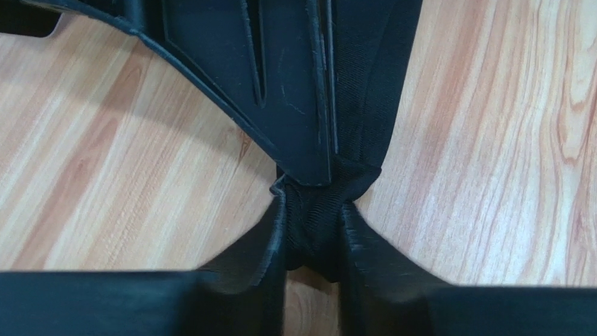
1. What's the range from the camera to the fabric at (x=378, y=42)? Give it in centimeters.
Estimated at 17.0 centimetres.
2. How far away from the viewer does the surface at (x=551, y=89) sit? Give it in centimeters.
Maybe 15.8 centimetres.
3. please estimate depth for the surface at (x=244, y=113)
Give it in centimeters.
That's 13.2 centimetres.
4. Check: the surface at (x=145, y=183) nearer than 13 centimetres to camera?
no
